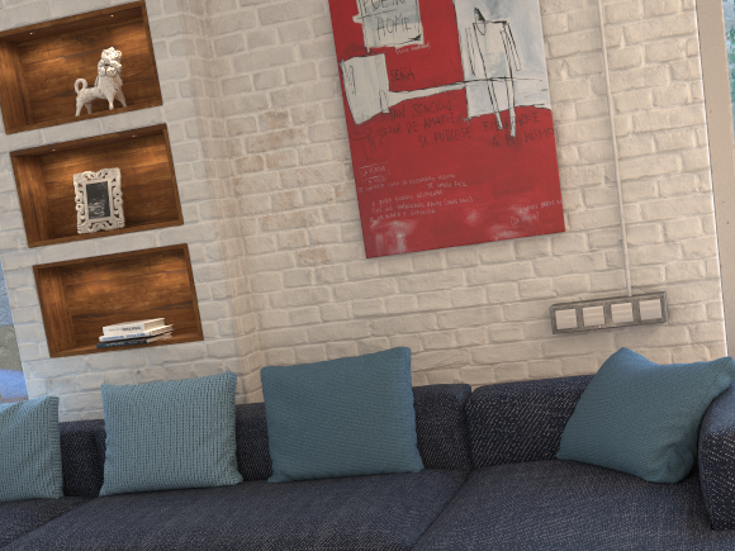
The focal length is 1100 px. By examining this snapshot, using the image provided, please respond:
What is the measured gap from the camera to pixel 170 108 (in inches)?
165

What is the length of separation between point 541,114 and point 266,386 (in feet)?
4.40

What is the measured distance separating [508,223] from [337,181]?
67cm

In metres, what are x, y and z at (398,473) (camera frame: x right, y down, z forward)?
(0.10, 0.64, 3.56)

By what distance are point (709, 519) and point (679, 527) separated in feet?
0.50

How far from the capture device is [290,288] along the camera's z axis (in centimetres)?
429

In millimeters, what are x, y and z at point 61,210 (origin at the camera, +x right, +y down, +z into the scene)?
(-1233, -253, 4559)

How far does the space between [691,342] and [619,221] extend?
497mm

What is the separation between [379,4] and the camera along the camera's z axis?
4.05 metres

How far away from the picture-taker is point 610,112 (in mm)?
3850

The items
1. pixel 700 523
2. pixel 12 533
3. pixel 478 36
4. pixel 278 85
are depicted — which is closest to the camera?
pixel 700 523

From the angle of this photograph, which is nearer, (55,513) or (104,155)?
(55,513)

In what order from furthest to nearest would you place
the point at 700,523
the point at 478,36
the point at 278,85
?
the point at 278,85 → the point at 478,36 → the point at 700,523

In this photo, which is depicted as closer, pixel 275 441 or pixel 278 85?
pixel 275 441

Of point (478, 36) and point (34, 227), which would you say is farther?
point (34, 227)

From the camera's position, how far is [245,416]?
3938mm

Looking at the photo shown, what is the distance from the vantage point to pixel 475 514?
9.74 ft

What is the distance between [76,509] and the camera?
3760 mm

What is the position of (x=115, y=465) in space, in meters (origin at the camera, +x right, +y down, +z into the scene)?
(-0.89, 0.67, 3.87)

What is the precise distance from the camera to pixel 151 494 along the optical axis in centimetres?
380

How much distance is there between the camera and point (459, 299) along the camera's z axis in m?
4.09

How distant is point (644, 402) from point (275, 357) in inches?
65.4

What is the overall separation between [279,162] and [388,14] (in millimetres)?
675
